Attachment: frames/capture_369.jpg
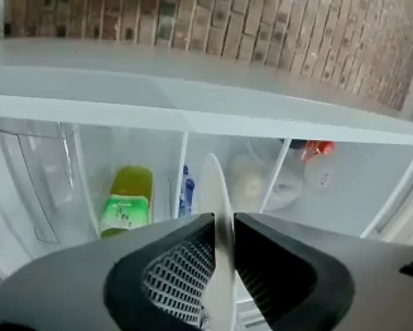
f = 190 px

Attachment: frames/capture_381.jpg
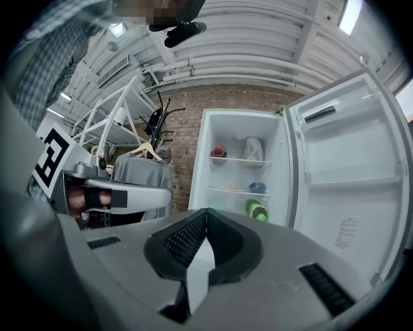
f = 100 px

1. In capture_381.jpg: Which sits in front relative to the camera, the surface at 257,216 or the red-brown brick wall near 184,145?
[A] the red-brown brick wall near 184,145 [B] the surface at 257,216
B
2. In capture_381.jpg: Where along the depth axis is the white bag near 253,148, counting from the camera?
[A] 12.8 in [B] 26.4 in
B
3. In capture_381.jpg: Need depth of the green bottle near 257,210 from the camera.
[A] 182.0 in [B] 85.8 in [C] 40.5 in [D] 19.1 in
D
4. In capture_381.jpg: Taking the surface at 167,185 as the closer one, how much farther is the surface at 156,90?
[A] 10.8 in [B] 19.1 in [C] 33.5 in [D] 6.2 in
C
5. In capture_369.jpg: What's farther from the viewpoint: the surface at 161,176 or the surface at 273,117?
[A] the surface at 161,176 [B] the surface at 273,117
A
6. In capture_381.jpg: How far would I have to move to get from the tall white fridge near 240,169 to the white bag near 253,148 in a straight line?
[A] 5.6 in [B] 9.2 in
B
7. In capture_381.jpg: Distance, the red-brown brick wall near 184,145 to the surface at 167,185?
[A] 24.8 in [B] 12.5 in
A
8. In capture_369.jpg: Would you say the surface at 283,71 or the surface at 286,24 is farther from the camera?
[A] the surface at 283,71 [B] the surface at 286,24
A
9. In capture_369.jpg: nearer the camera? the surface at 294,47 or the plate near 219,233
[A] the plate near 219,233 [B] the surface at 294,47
A
